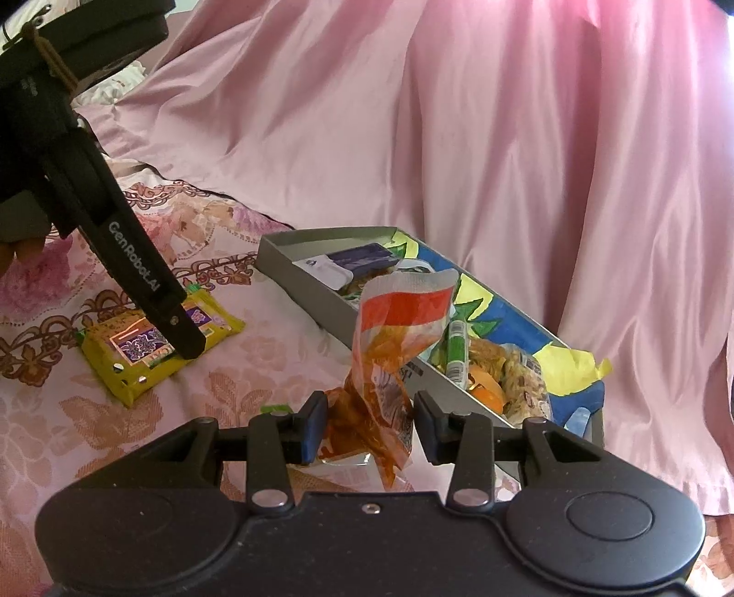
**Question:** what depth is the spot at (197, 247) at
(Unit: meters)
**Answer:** ~0.292 m

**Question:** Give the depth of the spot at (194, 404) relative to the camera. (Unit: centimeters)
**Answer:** ~16.0 cm

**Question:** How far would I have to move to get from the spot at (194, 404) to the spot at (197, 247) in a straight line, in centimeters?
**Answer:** ~18.7 cm

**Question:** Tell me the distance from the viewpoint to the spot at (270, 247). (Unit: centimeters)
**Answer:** ~29.8 cm

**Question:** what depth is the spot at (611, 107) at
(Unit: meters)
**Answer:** ~0.305 m

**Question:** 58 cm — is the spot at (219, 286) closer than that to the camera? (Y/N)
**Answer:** Y

